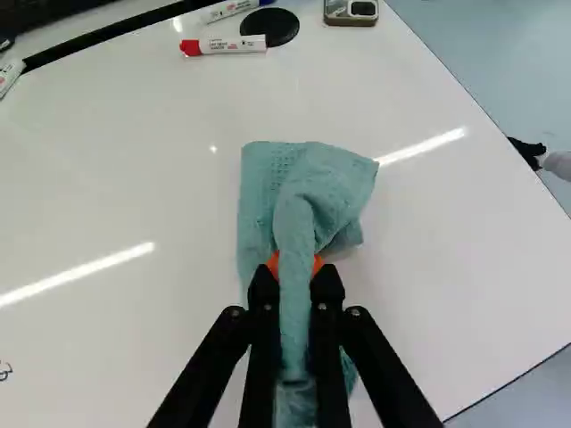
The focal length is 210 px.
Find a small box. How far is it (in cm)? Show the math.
Position in the image: (351, 10)
Edges: (323, 13), (378, 13)
Size in pixels = 378 − 323 = 55 px
Physical size ≈ 8.0 cm
Depth = focal length × physical size ÷ size in pixels = 210 × 8.0 ÷ 55 = 30.5 cm
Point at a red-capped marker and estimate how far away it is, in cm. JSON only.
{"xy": [223, 46], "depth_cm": 29.2}
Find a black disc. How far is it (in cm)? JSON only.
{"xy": [277, 25], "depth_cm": 31.1}
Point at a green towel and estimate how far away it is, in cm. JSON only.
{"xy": [317, 183], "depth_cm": 14.9}
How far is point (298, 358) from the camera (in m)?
0.100
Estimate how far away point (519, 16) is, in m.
1.364
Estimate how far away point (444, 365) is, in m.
0.181
